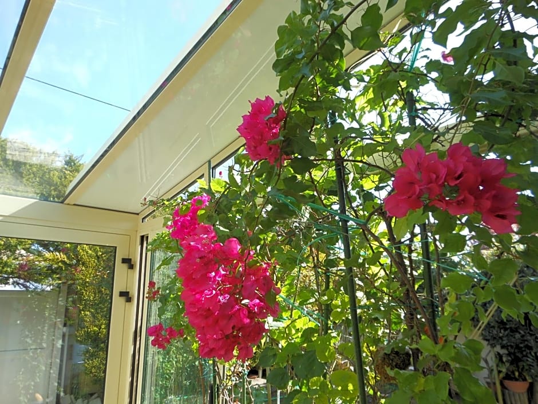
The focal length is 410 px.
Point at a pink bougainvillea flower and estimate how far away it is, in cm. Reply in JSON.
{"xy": [218, 289], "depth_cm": 109.1}
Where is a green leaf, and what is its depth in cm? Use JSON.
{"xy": [491, 97], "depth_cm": 79.9}
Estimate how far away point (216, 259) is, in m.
1.096
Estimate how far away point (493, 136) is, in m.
0.825
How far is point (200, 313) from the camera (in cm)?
106.8
